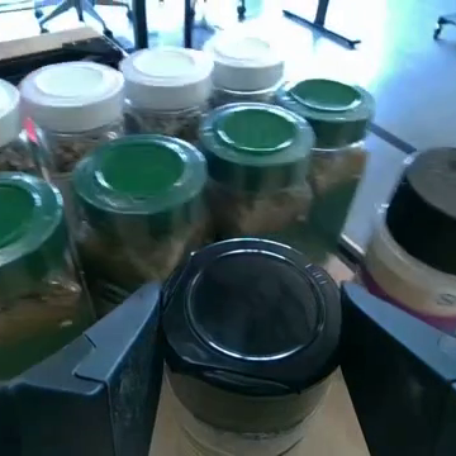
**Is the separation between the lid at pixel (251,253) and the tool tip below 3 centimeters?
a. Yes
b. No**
a

